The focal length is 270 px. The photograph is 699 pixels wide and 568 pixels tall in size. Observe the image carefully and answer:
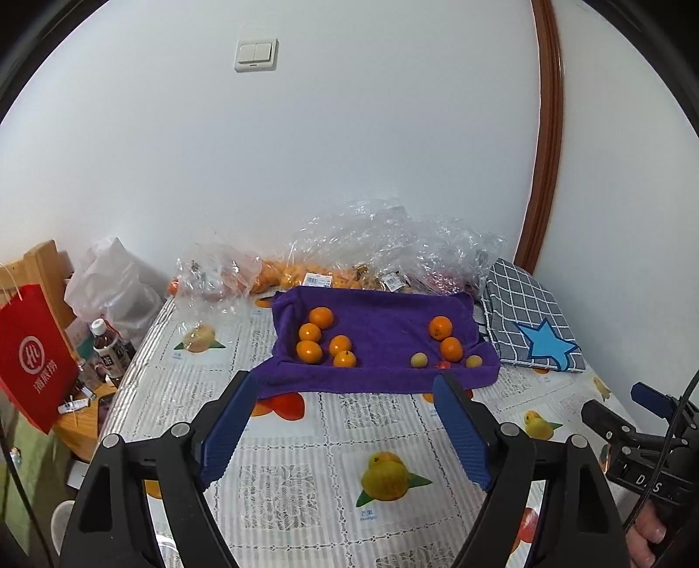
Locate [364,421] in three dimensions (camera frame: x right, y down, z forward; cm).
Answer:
(2.3, 14.5, 30.8)

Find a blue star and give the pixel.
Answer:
[548,344]

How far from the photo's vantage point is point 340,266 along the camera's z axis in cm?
57.1

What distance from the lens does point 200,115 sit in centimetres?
42.0

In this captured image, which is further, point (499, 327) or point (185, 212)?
point (185, 212)

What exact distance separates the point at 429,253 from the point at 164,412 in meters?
0.58

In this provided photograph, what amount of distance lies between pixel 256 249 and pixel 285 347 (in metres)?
0.33

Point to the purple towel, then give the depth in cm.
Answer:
[385, 332], 45.7 cm

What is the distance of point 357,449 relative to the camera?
272 millimetres

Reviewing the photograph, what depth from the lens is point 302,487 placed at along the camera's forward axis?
223 mm

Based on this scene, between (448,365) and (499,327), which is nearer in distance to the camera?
(448,365)

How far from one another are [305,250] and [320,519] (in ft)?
1.61

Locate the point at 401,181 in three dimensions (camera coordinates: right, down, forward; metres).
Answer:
(0.133, -0.287, 0.580)

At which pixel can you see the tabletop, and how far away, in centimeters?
(306, 490), 22.2 centimeters

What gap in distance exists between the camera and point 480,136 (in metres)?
0.54

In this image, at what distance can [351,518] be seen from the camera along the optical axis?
198 mm

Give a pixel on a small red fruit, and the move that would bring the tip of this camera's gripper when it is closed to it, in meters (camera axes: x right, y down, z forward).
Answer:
(444, 364), offset (0.147, 0.055, 0.239)

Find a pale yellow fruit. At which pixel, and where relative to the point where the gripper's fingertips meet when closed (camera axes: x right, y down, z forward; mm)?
[420,360], offset (110, 49, 248)

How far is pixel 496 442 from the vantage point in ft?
0.22

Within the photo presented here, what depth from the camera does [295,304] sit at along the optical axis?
450mm

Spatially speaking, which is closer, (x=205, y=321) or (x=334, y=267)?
(x=205, y=321)

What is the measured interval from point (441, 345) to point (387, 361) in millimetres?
90
